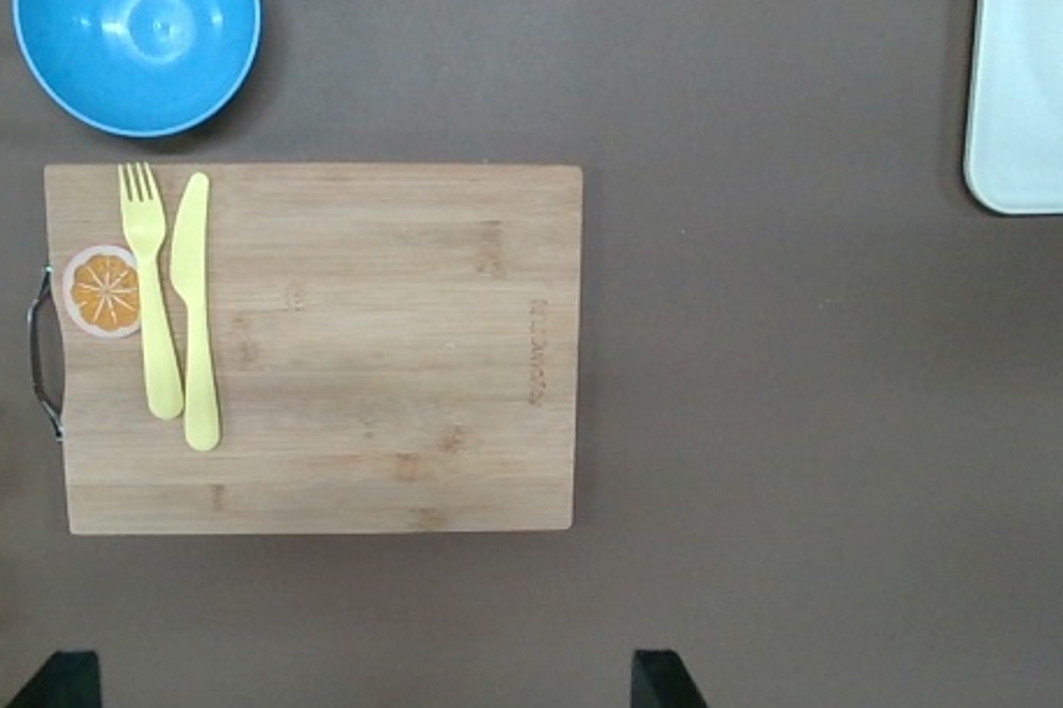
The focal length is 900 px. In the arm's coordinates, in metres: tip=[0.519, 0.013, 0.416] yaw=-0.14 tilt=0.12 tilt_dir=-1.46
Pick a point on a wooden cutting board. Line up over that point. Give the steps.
Wooden cutting board: pixel (395, 302)
Spot straight below the gripper: (388, 298)
Error right in the image ~ 0.004 m
Error up in the image ~ -0.002 m
Image right, in the arm's axes = (cos(yaw), sin(yaw)) = (cos(-0.14), sin(-0.14)) = (0.990, -0.140)
Image up, in the arm's axes = (-sin(yaw), cos(yaw)) = (0.140, 0.990)
Move = error right * image right + error up * image up = 0.004 * (0.990, -0.140) + (-0.002) * (0.140, 0.990) = (0.004, -0.003) m
Target = tip + move = (0.519, 0.013) + (0.004, -0.003) = (0.523, 0.010) m
Length of the move = sqrt(0.004**2 + (-0.003)**2) = 0.005 m
Lined up before the move (within 0.02 m)? 0.005 < 0.02, so yes
